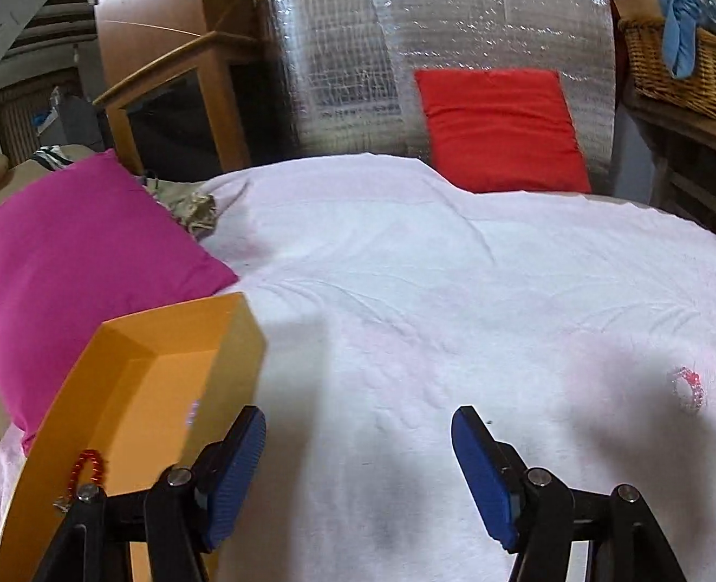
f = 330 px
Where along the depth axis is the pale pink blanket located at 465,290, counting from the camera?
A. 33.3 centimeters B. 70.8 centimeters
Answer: A.
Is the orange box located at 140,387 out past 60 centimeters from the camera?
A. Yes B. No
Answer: B.
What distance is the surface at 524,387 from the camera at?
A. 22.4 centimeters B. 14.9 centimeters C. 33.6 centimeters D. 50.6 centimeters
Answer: A.
